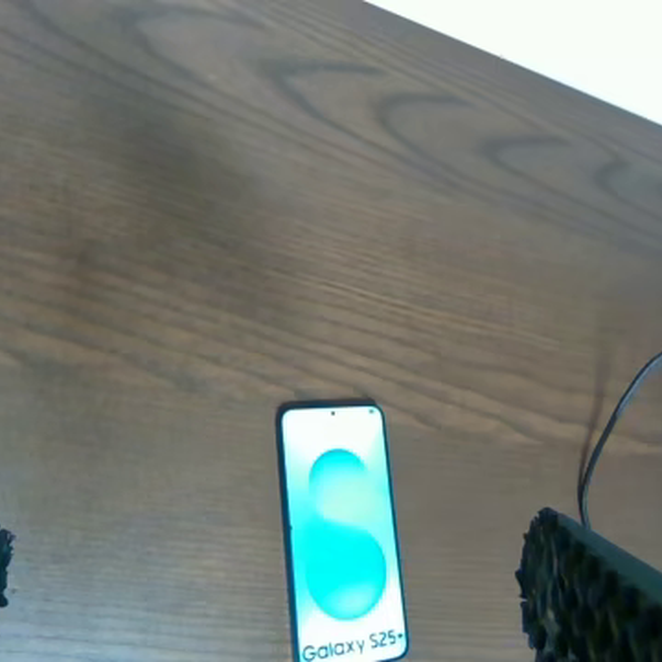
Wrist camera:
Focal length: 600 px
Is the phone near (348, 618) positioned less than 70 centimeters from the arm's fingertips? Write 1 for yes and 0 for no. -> 1
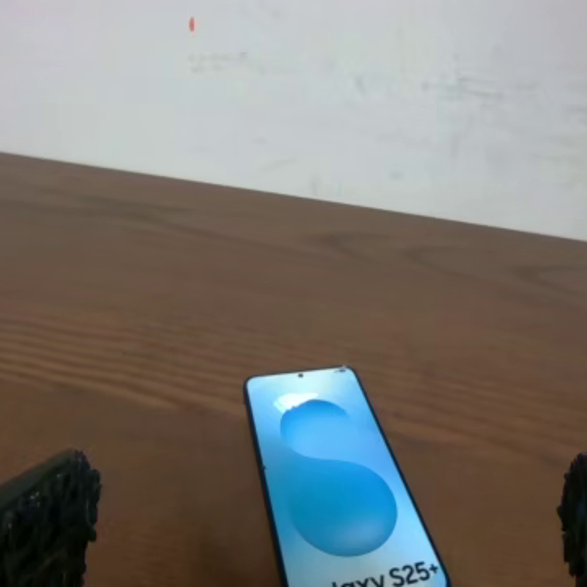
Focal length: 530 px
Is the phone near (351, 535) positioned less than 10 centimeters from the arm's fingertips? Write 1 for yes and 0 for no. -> 0
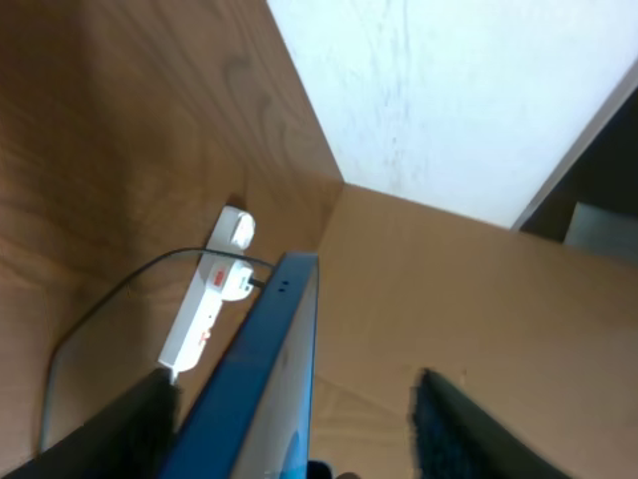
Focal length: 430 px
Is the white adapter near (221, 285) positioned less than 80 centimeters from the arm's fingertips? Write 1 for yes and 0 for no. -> 1
